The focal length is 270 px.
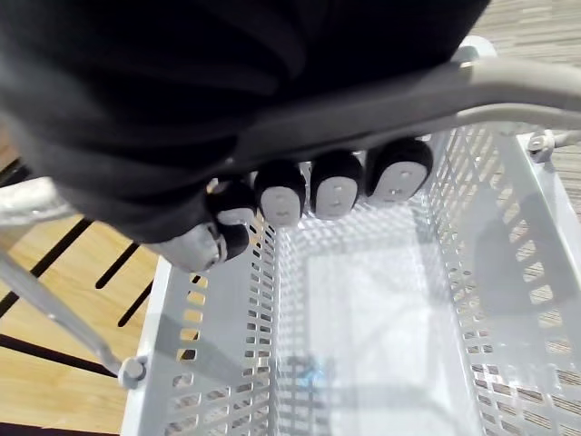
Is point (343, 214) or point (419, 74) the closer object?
point (419, 74)

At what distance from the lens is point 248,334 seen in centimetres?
28.4

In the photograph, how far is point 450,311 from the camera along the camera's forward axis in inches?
12.02

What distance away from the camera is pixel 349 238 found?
406mm

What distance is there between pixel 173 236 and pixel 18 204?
1.77 inches

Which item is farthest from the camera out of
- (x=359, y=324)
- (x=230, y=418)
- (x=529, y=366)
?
(x=359, y=324)

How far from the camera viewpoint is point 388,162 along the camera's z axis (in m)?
0.079

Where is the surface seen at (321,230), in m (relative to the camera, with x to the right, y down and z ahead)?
(0.058, 0.002, 0.415)

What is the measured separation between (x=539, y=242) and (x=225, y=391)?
0.242 m

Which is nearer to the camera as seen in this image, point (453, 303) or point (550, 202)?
point (550, 202)

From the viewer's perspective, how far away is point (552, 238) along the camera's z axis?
131 millimetres

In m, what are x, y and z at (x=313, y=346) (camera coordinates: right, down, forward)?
(0.037, 0.146, 0.339)

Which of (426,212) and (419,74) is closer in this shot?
(419,74)

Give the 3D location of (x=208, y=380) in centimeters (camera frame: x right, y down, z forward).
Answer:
(-5.8, 11.6, 21.0)

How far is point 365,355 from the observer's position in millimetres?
317

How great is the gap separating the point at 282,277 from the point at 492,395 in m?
0.243

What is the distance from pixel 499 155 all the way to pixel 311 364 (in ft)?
0.922

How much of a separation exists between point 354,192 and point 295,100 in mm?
36

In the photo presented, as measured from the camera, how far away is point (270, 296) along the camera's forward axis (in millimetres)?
349

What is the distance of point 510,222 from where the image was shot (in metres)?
0.162

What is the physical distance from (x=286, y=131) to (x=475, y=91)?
0.146 feet

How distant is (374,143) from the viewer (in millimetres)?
76

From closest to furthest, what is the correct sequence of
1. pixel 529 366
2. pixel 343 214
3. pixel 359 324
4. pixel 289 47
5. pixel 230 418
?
1. pixel 289 47
2. pixel 343 214
3. pixel 529 366
4. pixel 230 418
5. pixel 359 324
